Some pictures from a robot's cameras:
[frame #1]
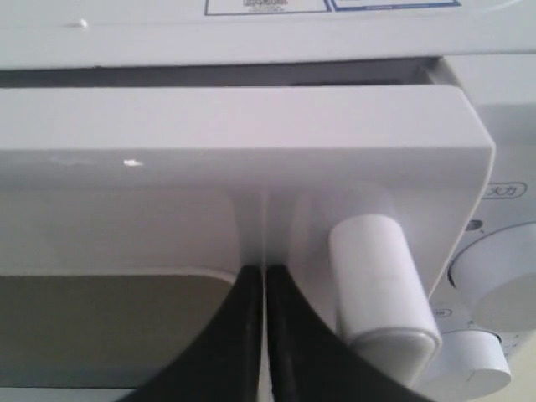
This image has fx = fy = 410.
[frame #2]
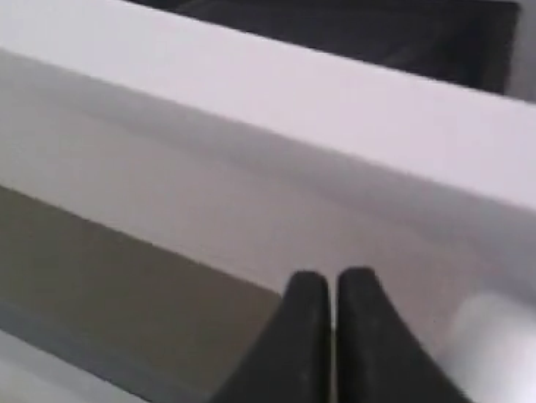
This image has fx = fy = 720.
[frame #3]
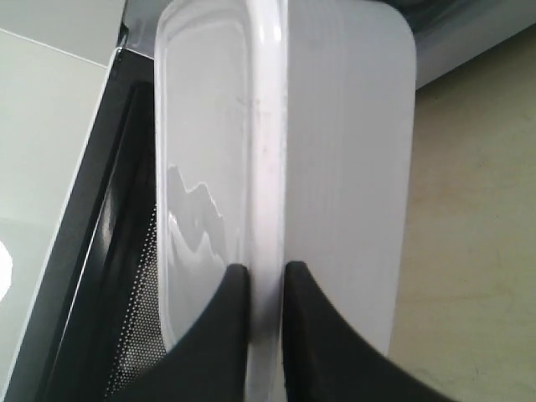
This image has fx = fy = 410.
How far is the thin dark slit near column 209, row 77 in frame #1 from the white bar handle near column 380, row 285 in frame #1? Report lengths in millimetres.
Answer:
Just about 80 mm.
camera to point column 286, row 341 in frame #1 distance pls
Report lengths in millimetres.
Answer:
The depth is 79 mm.
